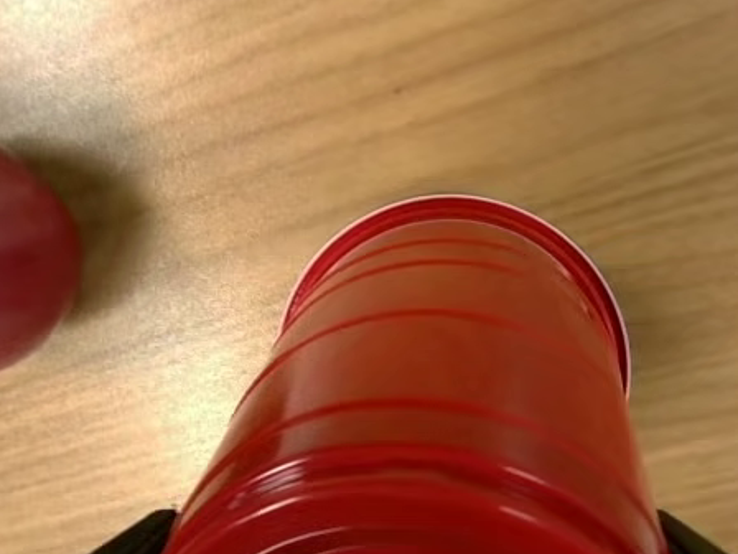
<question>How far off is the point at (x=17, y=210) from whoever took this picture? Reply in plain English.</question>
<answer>It's about 6.1 inches away.</answer>
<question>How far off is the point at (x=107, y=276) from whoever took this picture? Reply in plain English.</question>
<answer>It's about 7.3 inches away.</answer>
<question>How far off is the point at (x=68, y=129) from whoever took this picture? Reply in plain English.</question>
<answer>It's about 7.1 inches away.</answer>
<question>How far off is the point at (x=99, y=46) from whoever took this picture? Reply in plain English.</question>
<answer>It's about 6.8 inches away.</answer>
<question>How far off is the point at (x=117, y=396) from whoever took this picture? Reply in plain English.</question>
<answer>It's about 7.6 inches away.</answer>
